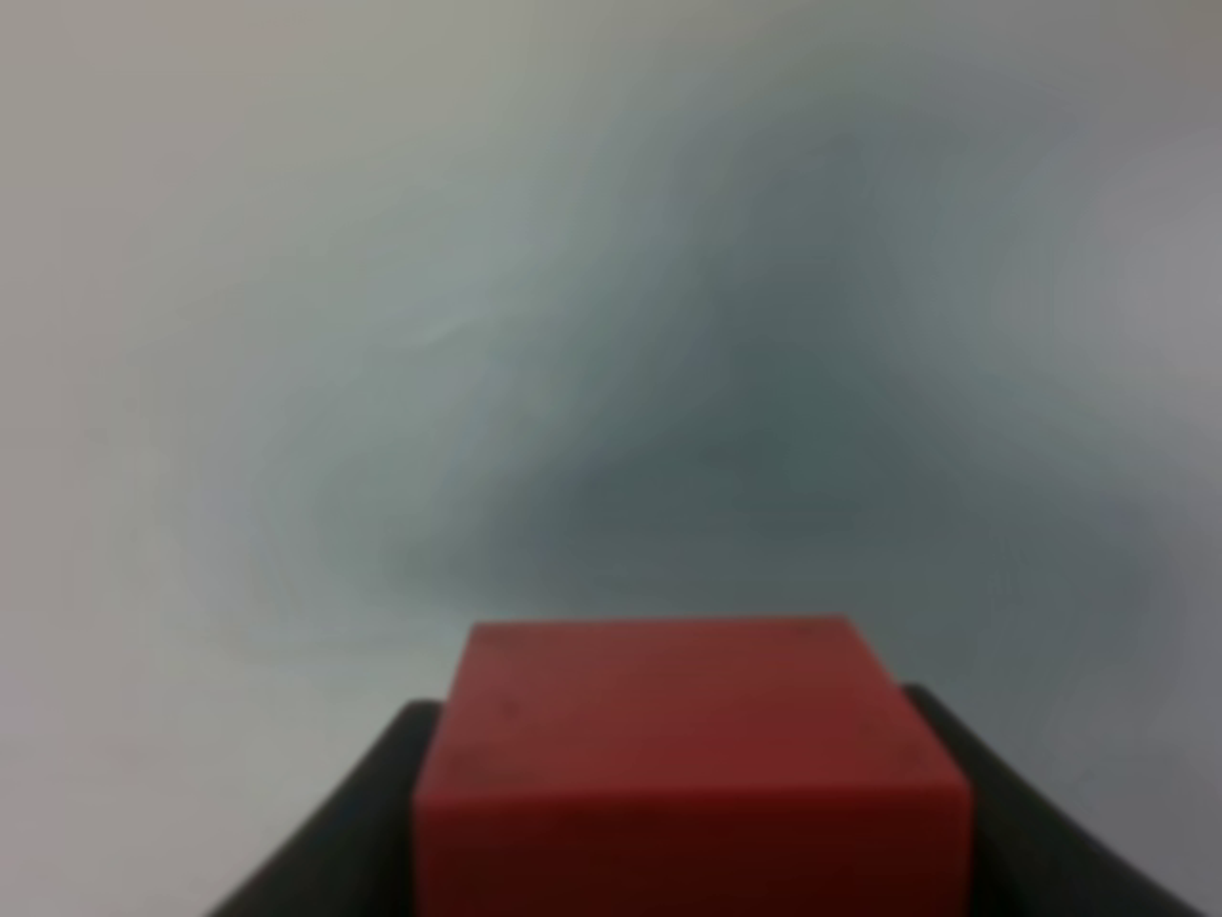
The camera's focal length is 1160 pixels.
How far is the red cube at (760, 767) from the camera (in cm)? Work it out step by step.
Actual size: about 4.8 cm
Edge pixels: (424, 767), (955, 767)
Size in pixels = 955 - 424 = 531 px
Distance = focal length * actual size / size in pixels = 1160 * 4.8 / 531 = 10.5 cm
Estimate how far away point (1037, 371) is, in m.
0.21
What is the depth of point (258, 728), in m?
0.21
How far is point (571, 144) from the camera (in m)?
0.21
